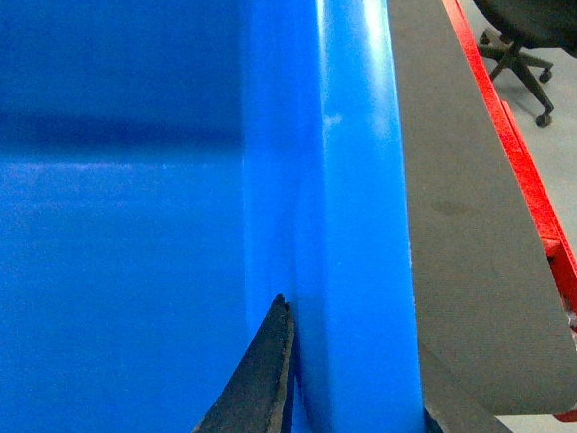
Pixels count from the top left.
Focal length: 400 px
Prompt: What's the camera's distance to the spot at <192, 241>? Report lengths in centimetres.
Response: 22.0

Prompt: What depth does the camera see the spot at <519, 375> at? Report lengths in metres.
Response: 0.356

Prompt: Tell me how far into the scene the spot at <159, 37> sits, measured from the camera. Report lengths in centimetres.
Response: 22.8

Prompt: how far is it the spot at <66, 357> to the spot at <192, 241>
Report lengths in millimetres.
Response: 85

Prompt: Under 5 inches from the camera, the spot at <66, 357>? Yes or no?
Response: no

